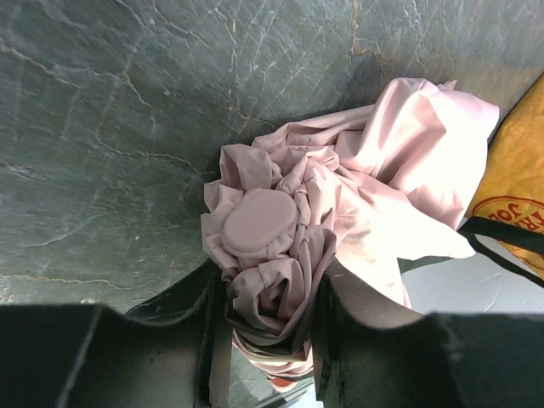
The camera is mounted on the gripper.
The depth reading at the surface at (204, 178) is 12 cm.
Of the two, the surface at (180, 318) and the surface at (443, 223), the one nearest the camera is the surface at (180, 318).
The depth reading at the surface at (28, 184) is 8 cm.
